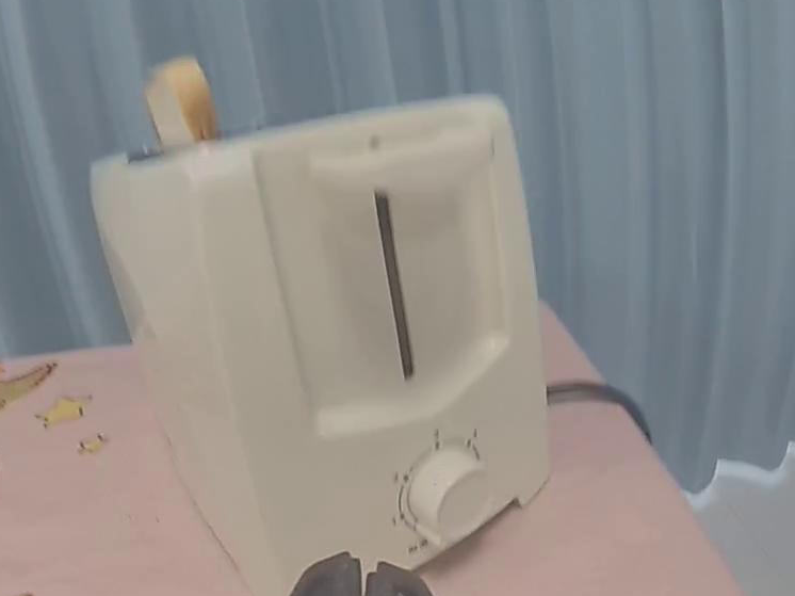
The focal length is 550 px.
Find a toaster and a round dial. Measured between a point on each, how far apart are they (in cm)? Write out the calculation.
Toaster: pixel (329, 298), depth ≈ 15.4 cm
Round dial: pixel (450, 485), depth ≈ 16.8 cm
Difference across the image ≈ 7.0 cm
Depth difference = 16.8 − 15.4 = 1.4 cm
Straight-line distance = √(difference across the image² + depth difference²) = √(7.0² + 1.4²) = 7.1 cm
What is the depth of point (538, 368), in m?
0.206
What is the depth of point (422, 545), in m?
0.182
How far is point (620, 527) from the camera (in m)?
0.197
